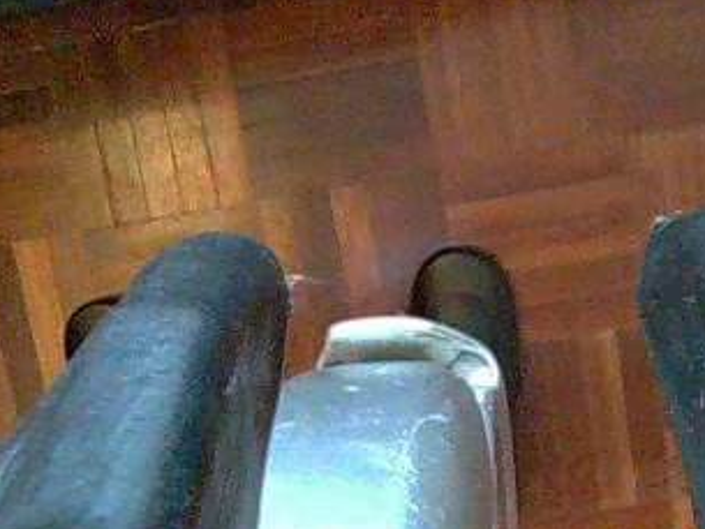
point <128, 382> range from camera: 66 mm
point <257, 202> distance to camera: 693 mm
point <243, 58> vs point <699, 442> nearer camera: point <699, 442>
depth reading for point <544, 343>: 668 mm
camera range to point <299, 153>: 682 mm
